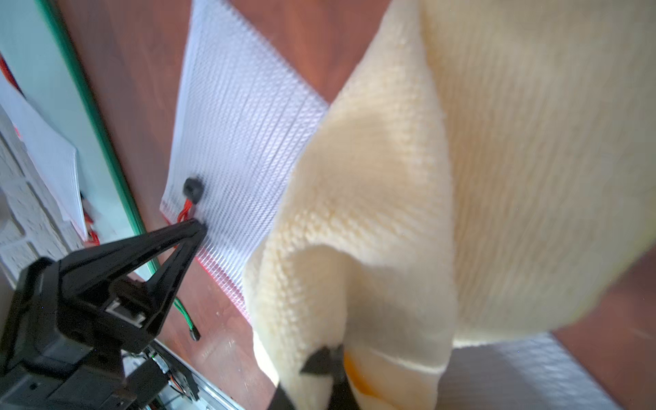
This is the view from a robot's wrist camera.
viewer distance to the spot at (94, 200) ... 30.9 cm.
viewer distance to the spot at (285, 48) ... 9.6 cm.
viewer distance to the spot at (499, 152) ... 6.1 cm.
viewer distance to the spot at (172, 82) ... 14.1 cm.
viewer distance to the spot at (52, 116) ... 27.0 cm.
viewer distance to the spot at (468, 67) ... 6.0 cm.
